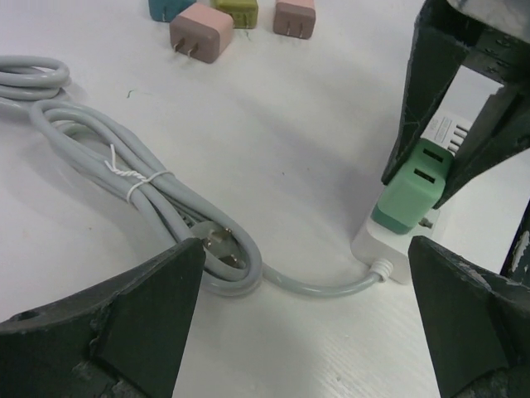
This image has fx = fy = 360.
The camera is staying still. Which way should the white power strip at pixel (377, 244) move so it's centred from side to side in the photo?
left
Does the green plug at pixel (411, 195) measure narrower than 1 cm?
no
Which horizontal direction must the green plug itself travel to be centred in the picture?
left
